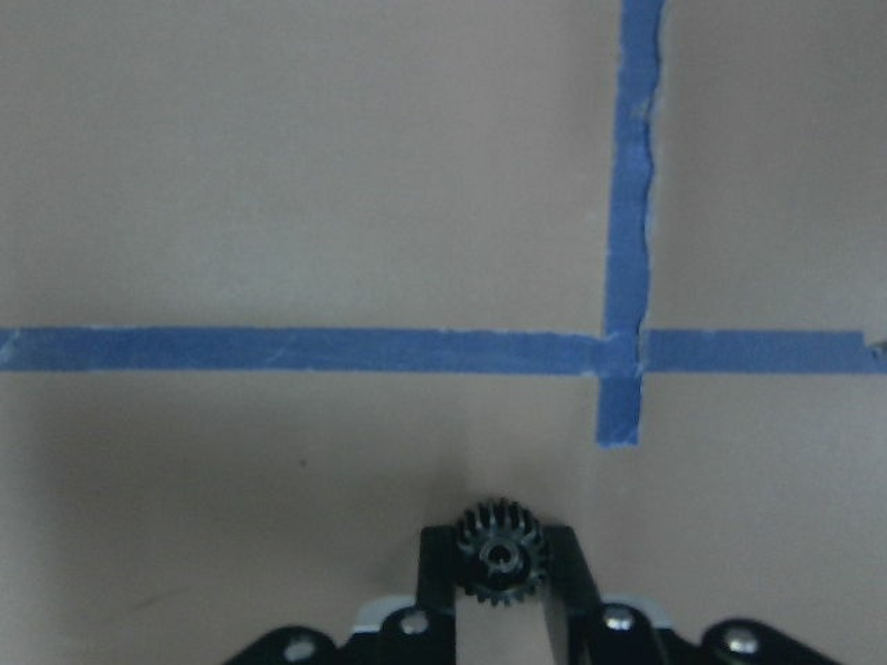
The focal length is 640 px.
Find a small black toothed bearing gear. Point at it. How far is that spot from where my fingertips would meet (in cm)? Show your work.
Where the fingertips would meet: at (497, 565), depth ≈ 16.0 cm
Small black toothed bearing gear: at (503, 547), depth ≈ 14.3 cm
Forward = object depth − fingertip depth = 14.3 − 16.0 = -1.7 cm
Right of the fingertips ≈ 0.0 cm
Down from the fingertips ≈ -1.0 cm
Total distance = √(forward² + right² + down²) = √((-1.7)² + 0.0² + (-1.0)²) = 2.0 cm
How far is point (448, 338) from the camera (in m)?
0.145
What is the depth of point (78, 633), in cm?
15.8
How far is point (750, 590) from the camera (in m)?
0.157
